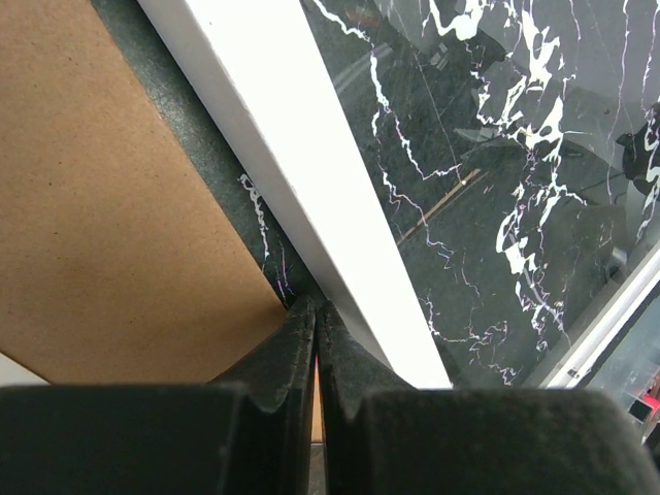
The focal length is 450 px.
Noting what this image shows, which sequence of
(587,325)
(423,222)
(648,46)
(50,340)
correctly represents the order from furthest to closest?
(587,325)
(648,46)
(423,222)
(50,340)

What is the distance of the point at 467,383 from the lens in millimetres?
267

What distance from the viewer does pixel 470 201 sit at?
18.7 cm

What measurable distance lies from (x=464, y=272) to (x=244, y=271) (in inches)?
4.69

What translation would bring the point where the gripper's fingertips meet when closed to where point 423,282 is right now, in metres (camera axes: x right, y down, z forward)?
(0.045, -0.004, 0.041)

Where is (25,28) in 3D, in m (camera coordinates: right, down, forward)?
(-0.053, -0.038, 0.076)

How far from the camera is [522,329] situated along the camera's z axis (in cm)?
28.6

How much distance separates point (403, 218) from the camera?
16.4cm

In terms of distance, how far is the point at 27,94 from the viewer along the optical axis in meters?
0.079

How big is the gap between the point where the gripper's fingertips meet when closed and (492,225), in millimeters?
103

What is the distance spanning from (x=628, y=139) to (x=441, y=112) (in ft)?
0.589

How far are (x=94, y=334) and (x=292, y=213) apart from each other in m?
0.056

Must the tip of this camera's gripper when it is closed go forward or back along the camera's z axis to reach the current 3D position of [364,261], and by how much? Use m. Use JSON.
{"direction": "back", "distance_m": 0.026}

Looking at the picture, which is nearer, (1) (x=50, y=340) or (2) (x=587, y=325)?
(1) (x=50, y=340)

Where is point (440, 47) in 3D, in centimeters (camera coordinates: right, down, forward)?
(3.5, -6.3, 14.1)

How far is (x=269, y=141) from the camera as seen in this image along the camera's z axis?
0.089 m

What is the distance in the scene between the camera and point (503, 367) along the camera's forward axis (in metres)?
0.293

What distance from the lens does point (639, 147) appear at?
28.2 centimetres

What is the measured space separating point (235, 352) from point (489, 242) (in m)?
0.133

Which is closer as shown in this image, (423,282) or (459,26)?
(459,26)

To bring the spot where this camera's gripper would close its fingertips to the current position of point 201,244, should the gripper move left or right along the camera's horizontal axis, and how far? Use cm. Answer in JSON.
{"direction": "left", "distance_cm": 2.8}

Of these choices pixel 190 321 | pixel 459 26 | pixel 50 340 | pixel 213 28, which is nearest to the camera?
pixel 213 28

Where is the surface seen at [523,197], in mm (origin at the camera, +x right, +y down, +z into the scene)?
(92, -24, 214)

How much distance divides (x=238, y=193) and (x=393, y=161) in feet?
0.185

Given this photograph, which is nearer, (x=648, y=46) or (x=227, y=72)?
(x=227, y=72)

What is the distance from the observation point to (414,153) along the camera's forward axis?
0.153 m

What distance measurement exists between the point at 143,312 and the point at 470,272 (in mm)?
152
